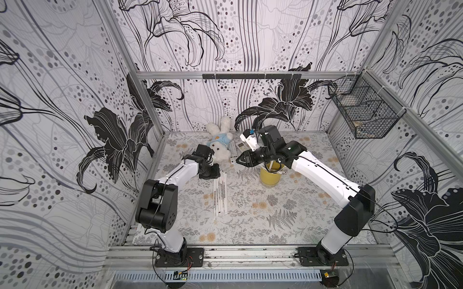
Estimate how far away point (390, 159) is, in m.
0.787
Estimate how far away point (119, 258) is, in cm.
76.7
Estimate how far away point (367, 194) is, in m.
0.445
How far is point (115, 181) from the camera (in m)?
0.819
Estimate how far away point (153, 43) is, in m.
0.833
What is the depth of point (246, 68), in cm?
93.7
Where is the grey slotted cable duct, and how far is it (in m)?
(301, 276), 0.713 m
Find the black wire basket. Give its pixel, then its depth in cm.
(365, 106), 91.0 cm
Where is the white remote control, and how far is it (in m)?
(232, 147), 1.131 m
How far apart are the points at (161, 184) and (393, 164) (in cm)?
93.7
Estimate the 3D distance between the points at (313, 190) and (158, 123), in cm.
104.9
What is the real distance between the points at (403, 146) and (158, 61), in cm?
117.9
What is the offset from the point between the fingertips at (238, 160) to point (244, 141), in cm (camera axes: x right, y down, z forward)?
2.3, -8.3, -6.0
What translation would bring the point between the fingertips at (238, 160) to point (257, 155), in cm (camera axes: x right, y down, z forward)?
7.1, -2.6, -9.8
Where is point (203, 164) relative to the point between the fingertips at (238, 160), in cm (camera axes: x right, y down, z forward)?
-14.5, 1.3, -5.0
